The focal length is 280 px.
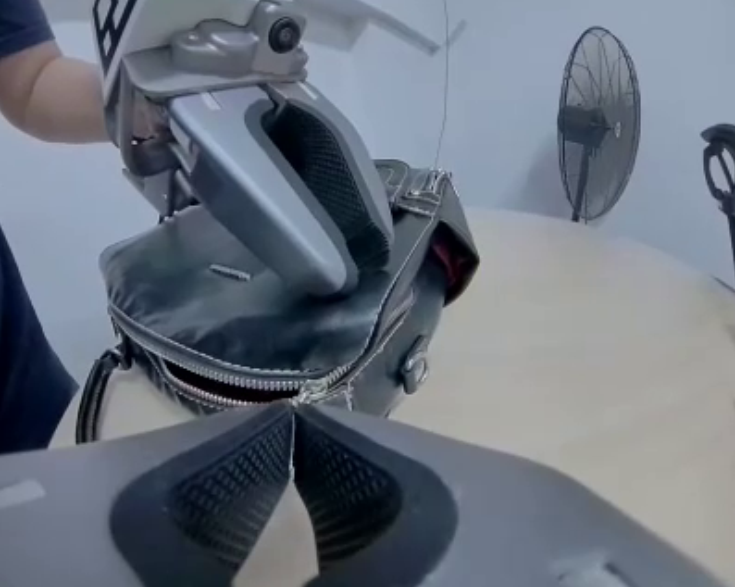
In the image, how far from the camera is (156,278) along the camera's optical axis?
150 millimetres

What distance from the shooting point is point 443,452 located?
76 mm

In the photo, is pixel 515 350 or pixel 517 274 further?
pixel 517 274

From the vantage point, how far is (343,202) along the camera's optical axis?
0.137 meters

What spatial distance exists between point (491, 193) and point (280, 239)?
156.3 centimetres

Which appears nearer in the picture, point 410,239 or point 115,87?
point 115,87

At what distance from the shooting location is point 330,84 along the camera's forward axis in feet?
2.950

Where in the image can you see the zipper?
(210, 382)

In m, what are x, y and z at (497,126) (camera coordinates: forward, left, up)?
(1.279, -0.695, 0.816)

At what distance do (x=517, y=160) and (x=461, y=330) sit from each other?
4.556 ft

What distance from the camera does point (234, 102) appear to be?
9.1 centimetres

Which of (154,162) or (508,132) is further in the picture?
(508,132)

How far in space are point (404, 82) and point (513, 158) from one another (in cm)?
65.2

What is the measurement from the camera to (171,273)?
0.154 m

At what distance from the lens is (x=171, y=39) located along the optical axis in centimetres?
6.7

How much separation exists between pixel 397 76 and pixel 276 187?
139.6cm

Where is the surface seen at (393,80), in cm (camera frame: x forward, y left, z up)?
(109.4, -16.3, 95.6)

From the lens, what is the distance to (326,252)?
103 mm
